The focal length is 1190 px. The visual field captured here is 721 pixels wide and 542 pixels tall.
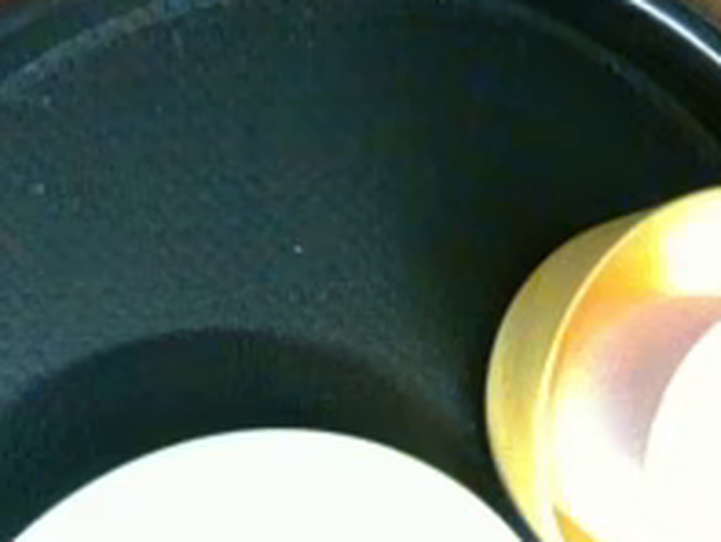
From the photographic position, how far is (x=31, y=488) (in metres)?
0.296

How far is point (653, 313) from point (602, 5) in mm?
95

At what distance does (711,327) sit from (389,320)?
0.304 ft

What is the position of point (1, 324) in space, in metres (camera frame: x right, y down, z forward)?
(-0.089, 0.014, 0.289)

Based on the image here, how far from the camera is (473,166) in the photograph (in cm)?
33.8

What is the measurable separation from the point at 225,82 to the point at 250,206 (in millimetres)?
33

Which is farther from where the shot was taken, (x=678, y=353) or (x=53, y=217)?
(x=53, y=217)

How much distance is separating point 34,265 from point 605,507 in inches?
5.65

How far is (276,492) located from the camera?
31.1 cm

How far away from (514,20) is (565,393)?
107 millimetres

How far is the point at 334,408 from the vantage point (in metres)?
0.328

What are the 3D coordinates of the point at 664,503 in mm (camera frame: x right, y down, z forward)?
(60, 47, 264)

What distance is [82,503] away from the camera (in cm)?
28.5

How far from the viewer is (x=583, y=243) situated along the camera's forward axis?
0.319m

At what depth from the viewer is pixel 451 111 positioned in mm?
334

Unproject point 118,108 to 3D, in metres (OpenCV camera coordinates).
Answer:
(-0.062, -0.041, 0.296)

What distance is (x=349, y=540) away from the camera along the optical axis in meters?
0.323

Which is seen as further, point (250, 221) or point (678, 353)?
point (250, 221)

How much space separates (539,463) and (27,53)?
0.158m

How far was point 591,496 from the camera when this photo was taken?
28.5 cm
